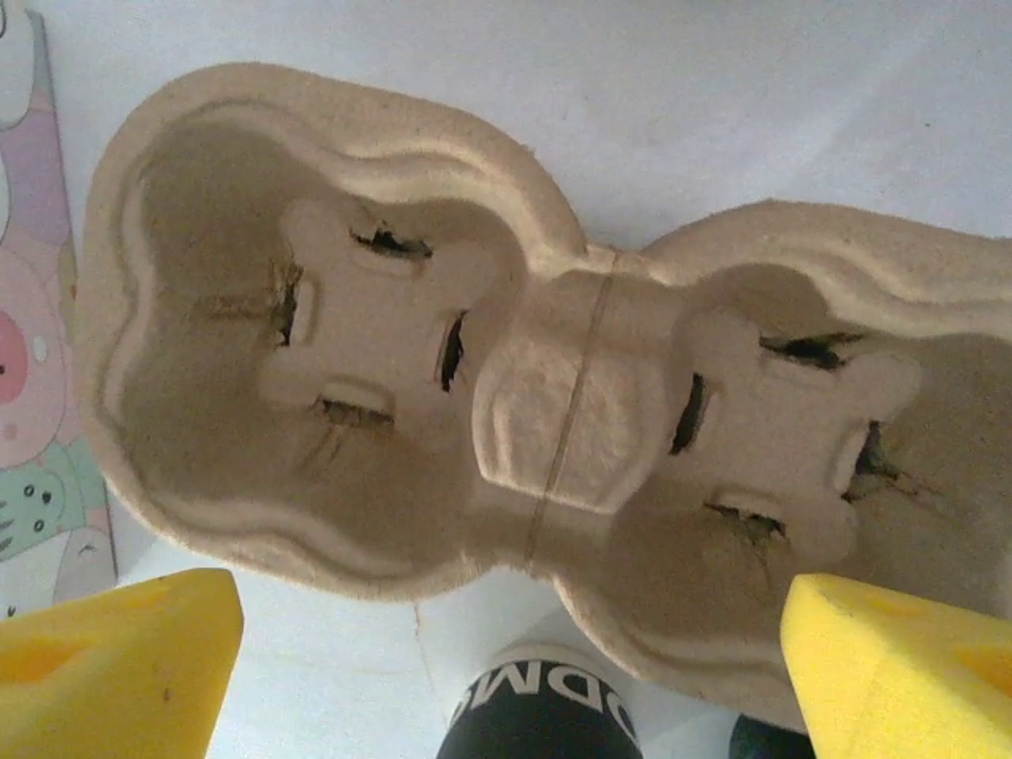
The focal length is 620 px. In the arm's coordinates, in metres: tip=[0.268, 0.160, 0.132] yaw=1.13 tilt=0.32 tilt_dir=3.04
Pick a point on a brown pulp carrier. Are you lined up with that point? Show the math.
Brown pulp carrier: at (522, 396)
Going straight down, the gripper lands at: (531, 502)
Gap right in the image ≈ -0.002 m
Gap up in the image ≈ 0.026 m
Image right, in the arm's axes = (cos(yaw), sin(yaw)) = (cos(1.13), sin(1.13)) = (0.427, 0.904)
Image up, in the arm's axes = (-sin(yaw), cos(yaw)) = (-0.904, 0.427)
Move = gap right × image right + gap up × image up = -0.002 × (0.427, 0.904) + 0.026 × (-0.904, 0.427) = (-0.024, 0.009) m
Target = tip + move = (0.268, 0.160) + (-0.024, 0.009) = (0.244, 0.169) m
Length of the move = √((-0.024)² + 0.009²) = 0.026 m
Lined up (within 0.02 m)? 0.026 ≥ 0.02, so no
